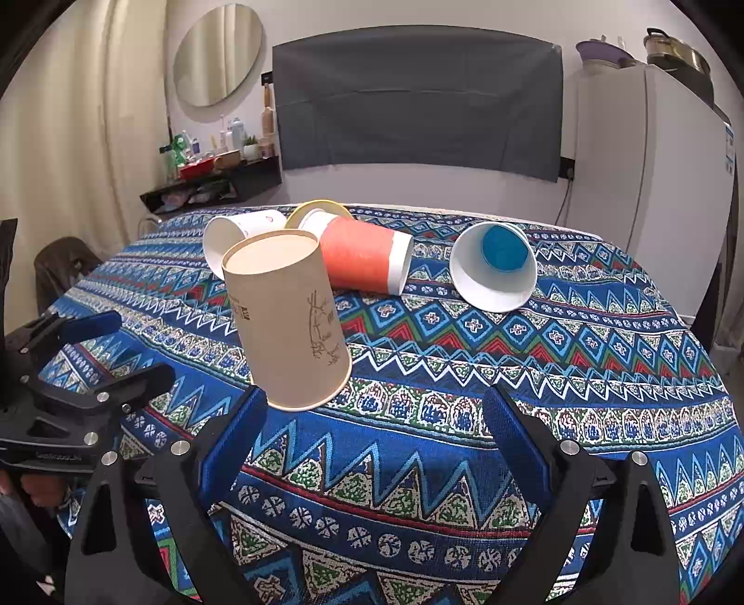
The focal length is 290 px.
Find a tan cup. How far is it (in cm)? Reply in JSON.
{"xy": [280, 295], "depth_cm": 12.2}
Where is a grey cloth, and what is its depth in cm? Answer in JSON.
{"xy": [471, 97], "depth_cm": 78.5}
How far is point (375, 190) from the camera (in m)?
1.09
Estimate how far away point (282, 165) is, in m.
1.12
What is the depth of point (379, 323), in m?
0.22
